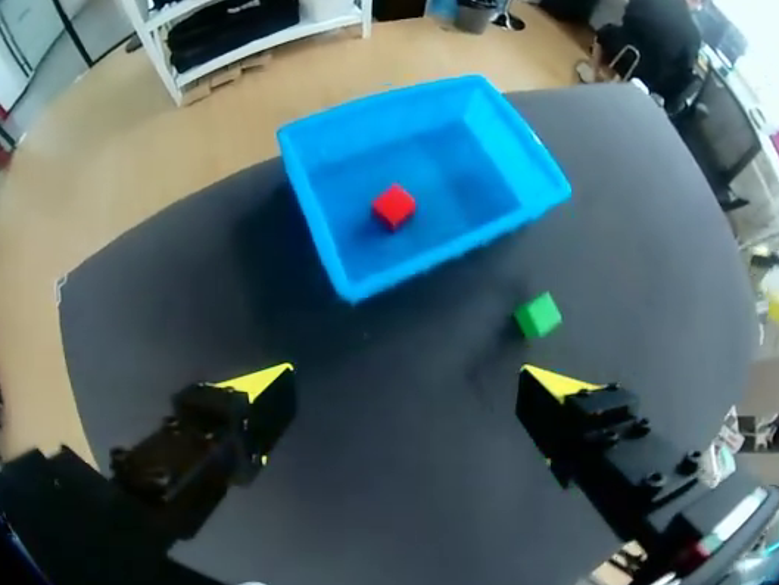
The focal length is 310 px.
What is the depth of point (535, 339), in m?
0.28
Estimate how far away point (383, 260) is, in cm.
28.7
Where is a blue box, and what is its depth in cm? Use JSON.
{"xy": [445, 139], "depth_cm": 33.9}
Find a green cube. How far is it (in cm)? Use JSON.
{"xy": [536, 317], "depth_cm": 25.9}
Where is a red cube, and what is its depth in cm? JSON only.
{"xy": [393, 207], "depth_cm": 27.1}
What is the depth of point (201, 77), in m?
1.18
